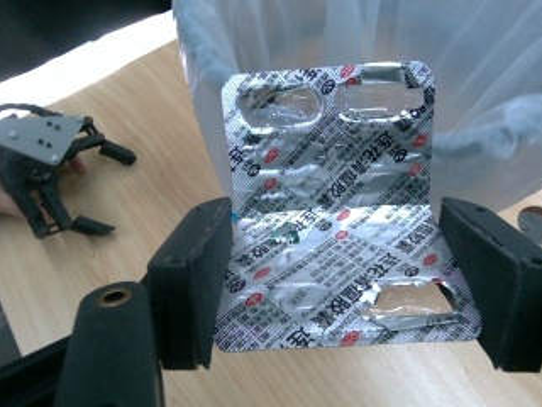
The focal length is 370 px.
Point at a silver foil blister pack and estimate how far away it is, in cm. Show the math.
Location: (341, 250)
Opposite edges: (335, 67), (348, 345)
Apparent size = √((348 - 335)² + (345 - 67)²) = 278 px
Real size ≈ 7.0 cm
Depth = focal length · real size / apparent size = 370 · 7.0 / 278 = 9.3 cm
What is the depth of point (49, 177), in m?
0.381
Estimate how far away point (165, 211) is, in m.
0.436
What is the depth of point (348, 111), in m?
0.100
